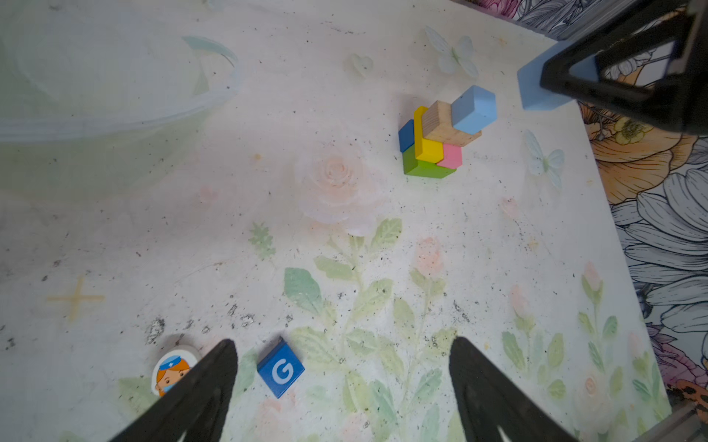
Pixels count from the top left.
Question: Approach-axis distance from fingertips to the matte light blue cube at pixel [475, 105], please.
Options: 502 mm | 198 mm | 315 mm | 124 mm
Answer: 198 mm

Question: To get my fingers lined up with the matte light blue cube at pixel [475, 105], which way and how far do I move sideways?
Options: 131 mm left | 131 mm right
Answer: 131 mm right

